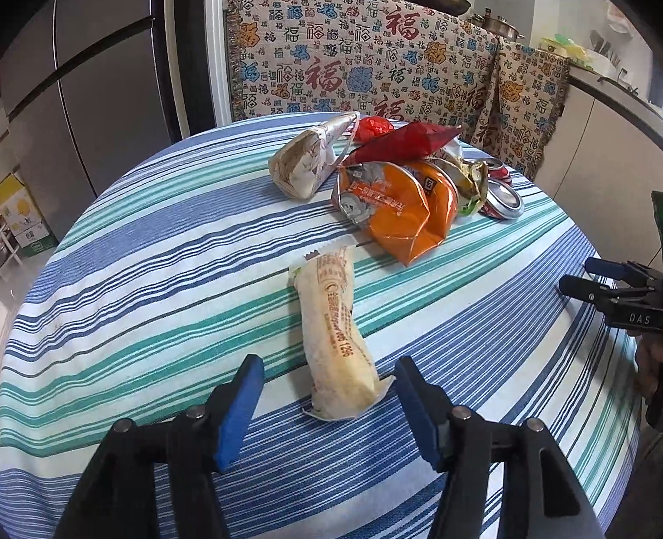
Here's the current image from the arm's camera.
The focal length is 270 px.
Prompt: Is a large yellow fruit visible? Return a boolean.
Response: false

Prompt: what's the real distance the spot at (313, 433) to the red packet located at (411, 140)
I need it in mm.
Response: 189

